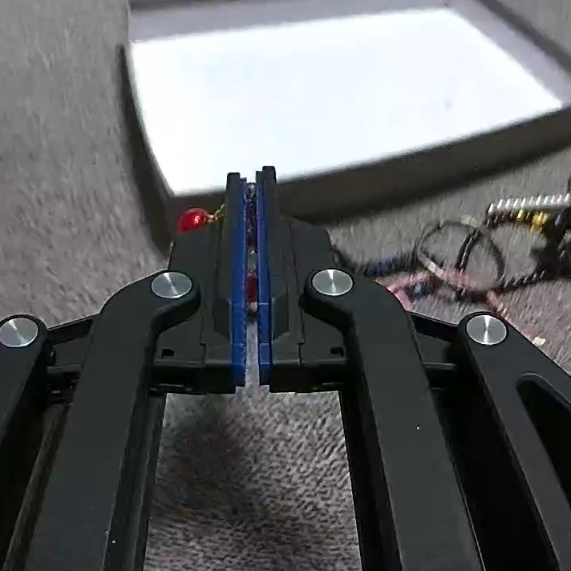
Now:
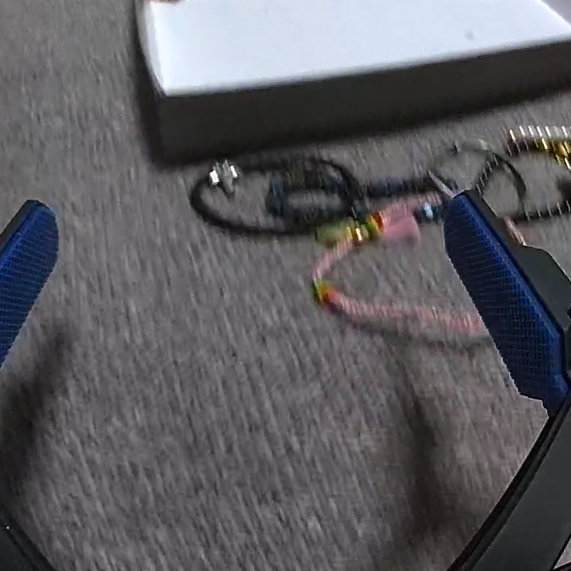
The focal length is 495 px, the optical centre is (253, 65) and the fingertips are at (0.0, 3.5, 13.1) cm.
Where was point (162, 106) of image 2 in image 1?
[169, 201]
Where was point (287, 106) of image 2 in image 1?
[286, 195]
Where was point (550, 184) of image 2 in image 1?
[526, 253]
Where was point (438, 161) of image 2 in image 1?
[424, 238]
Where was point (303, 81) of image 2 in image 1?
[302, 176]
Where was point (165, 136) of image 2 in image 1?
[170, 224]
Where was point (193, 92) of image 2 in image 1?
[199, 192]
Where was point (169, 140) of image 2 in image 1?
[174, 228]
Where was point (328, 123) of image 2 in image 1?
[322, 207]
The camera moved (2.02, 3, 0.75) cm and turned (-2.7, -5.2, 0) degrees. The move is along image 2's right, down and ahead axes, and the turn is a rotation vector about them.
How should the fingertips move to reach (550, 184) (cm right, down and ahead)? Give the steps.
In image 1: (526, 253)
Lens distortion: too large to triangulate
Depth by eye ≈ 18.8 cm
Right of the camera ≈ 13.3 cm
Down from the camera ≈ 5.3 cm
From the fingertips = (right, down, depth) - fingertips = (13.3, 5.3, 18.8) - (0.0, 3.5, 13.1) = (13.3, 1.8, 5.7) cm
Between the fingers? no
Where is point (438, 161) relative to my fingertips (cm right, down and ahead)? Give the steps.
In image 1: (424, 238)
Lens distortion: too large to triangulate
Depth by eye ≈ 20.4 cm
Right of the camera ≈ 8.1 cm
Down from the camera ≈ 4.2 cm
From the fingertips = (right, down, depth) - fingertips = (8.1, 4.2, 20.4) - (0.0, 3.5, 13.1) = (8.1, 0.7, 7.3) cm
Between the fingers? no
